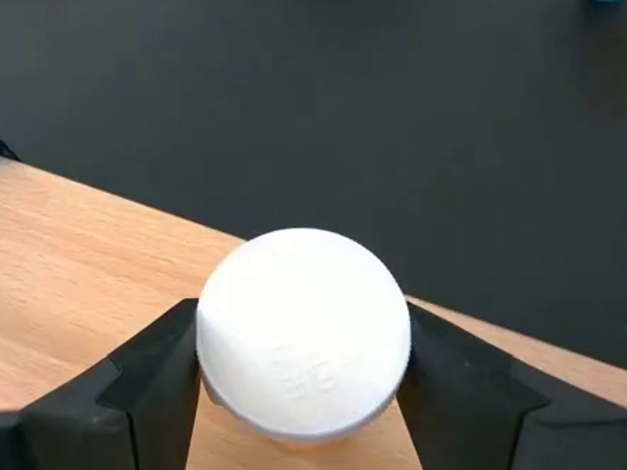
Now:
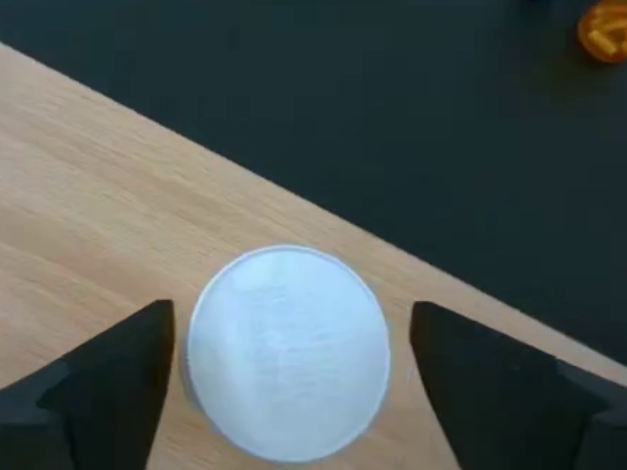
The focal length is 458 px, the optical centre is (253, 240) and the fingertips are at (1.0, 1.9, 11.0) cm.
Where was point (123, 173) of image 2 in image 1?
[169, 279]
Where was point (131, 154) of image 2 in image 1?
[174, 258]
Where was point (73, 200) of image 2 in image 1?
[125, 312]
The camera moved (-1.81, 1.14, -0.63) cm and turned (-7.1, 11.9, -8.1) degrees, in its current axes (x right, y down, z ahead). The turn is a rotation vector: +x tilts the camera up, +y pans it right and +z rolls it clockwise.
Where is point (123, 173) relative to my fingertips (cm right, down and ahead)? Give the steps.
Same point in image 1: (169, 279)
Lens distortion: small
Corrected for the turn = (169, 279) rotated by (7.1, -11.9, 8.1) degrees = (65, 203)
Shift in x = 65 - 123 = -58 px
Pixels from centre = 65 - 253 = -188 px
Depth = (focal length * move right - pixels from centre * move ahead) / shift = (458 * (-1.81) - (-188) * (-0.63)) / (-58) = (-828.98 - 118.44) / (-58) = -947.42 / (-58) = 16.3 cm
Right of the camera = (x - centre x) * depth / focal length = (123 - 253) * 16.3 / 458 = -4.6 cm
Down from the camera = (y - centre y) * depth / focal length = (173 - 240) * 16.3 / 458 = -2.4 cm
From the fingertips = (right, down, depth) - fingertips = (-4.6, -2.4, 16.3) - (1.0, 1.9, 11.0) = (-5.6, -4.3, 5.3) cm
Is that point where the fingertips would close? no
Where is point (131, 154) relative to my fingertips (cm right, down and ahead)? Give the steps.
Same point in image 1: (174, 258)
Lens distortion: small
Corrected for the turn = (174, 258) rotated by (7.1, -11.9, 8.1) degrees = (73, 181)
Shift in x = 73 - 131 = -58 px
Pixels from centre = 73 - 253 = -180 px
Depth = (focal length * move right - pixels from centre * move ahead) / shift = (458 * (-1.81) - (-180) * (-0.63)) / (-58) = (-828.98 - 113.4) / (-58) = -942.38 / (-58) = 16.2 cm
Right of the camera = (x - centre x) * depth / focal length = (131 - 253) * 16.2 / 458 = -4.3 cm
Down from the camera = (y - centre y) * depth / focal length = (154 - 240) * 16.2 / 458 = -3.0 cm
From the fingertips = (right, down, depth) - fingertips = (-4.3, -3.0, 16.2) - (1.0, 1.9, 11.0) = (-5.3, -4.9, 5.2) cm
Is that point where the fingertips would close? no
